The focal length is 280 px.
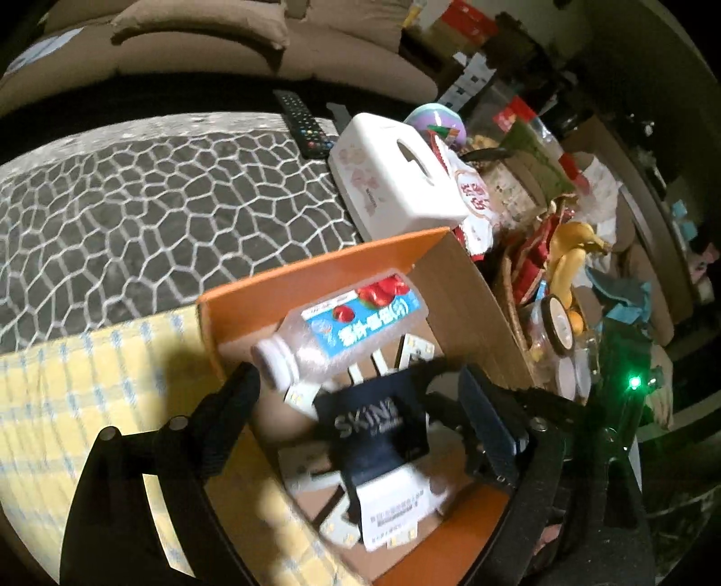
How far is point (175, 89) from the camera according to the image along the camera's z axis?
19.10 inches

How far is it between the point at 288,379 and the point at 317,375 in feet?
0.072

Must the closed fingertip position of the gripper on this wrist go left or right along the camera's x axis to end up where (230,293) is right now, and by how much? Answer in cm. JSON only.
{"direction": "left", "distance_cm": 6.8}

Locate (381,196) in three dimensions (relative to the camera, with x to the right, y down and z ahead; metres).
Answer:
(0.025, -0.100, 0.282)

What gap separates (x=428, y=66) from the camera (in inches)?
38.38

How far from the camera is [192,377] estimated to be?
18.2 centimetres

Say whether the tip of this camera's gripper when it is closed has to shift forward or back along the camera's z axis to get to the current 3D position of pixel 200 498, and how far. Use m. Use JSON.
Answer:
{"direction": "back", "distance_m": 0.085}

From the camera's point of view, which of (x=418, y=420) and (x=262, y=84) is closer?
(x=418, y=420)

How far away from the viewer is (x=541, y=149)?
37.3cm

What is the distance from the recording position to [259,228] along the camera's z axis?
27.0cm

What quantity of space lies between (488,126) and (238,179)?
1.667ft

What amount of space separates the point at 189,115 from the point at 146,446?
0.405 metres

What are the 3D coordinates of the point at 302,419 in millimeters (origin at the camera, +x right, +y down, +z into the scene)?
(-46, 105, 207)

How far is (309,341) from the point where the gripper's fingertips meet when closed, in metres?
0.074

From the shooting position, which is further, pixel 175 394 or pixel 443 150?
pixel 443 150

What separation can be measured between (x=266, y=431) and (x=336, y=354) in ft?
0.277

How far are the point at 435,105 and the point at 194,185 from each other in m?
0.404

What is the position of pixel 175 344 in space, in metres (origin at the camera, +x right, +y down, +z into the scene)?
(-0.146, 0.042, 0.184)

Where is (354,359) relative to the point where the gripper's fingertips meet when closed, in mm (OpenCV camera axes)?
(-3, 19, 85)

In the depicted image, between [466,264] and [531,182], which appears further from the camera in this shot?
[531,182]

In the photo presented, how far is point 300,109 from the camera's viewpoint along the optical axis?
36.9cm

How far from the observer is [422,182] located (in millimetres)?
288

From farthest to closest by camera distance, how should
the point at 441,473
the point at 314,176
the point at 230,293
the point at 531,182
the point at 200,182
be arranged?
the point at 531,182, the point at 314,176, the point at 200,182, the point at 441,473, the point at 230,293

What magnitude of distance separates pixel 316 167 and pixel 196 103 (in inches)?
23.36

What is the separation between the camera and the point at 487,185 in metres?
0.506

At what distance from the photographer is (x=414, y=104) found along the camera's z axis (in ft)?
3.259

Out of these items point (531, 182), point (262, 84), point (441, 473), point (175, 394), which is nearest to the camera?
point (175, 394)
